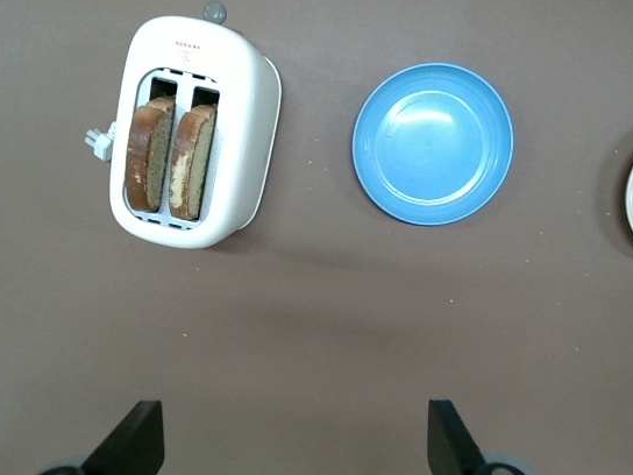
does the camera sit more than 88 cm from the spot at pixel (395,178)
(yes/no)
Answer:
no
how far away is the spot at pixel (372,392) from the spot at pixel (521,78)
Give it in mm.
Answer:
Between the spot at pixel (521,78) and the spot at pixel (372,392), the distance is 468 mm.
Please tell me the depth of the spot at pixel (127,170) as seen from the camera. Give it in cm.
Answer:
The distance between the lens and the spot at pixel (127,170) is 40.3 cm.
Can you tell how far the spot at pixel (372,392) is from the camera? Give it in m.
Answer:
The depth of the spot at pixel (372,392) is 0.650 m.
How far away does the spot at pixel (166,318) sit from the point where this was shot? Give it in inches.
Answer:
The spot at pixel (166,318) has a depth from the camera of 25.5 in.
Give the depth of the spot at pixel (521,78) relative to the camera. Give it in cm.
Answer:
From where the picture was taken, the spot at pixel (521,78) is about 55.8 cm away.
